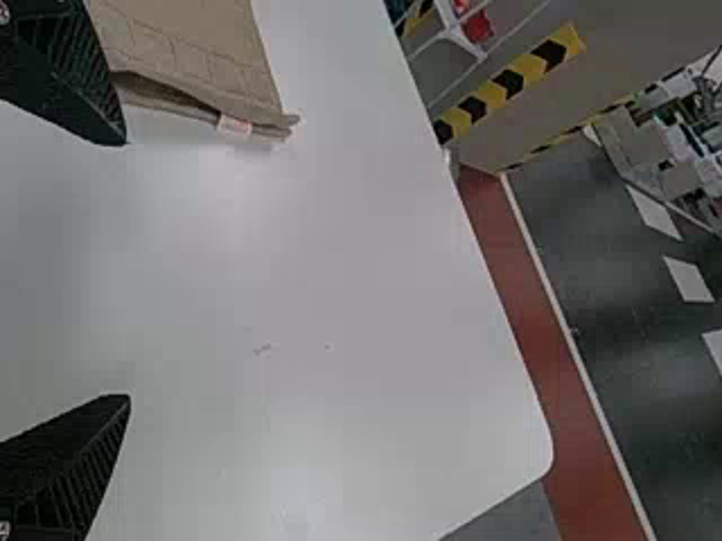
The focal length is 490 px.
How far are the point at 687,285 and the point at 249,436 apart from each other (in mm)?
7101

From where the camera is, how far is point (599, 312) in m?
3.412

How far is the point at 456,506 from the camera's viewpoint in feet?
1.163

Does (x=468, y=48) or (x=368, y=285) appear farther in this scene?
(x=468, y=48)

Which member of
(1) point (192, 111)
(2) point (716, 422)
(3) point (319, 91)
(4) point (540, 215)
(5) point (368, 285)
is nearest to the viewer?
(1) point (192, 111)

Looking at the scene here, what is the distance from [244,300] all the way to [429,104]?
234.0 centimetres

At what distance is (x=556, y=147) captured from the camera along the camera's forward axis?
178.42 inches

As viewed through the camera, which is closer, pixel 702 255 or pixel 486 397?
pixel 486 397

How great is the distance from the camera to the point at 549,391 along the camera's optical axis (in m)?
2.396

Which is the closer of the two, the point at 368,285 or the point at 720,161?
the point at 368,285

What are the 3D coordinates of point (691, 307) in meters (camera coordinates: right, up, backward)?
(3.667, -0.413, -5.726)

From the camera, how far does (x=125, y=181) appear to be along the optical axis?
0.868 ft

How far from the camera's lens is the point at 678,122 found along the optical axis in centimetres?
834.9

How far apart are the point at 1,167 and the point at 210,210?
113 mm

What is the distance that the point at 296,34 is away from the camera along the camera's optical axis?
460 millimetres

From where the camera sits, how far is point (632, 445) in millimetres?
2838

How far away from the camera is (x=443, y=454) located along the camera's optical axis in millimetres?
367

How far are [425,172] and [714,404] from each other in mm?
5151

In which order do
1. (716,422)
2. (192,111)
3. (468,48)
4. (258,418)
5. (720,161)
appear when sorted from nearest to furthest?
(258,418) < (192,111) < (468,48) < (716,422) < (720,161)

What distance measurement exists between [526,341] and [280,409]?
7.707ft

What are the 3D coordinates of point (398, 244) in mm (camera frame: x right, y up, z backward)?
(32, 23, -439)

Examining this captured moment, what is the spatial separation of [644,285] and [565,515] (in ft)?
10.633

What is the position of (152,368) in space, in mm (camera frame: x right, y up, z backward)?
(-103, -48, -233)
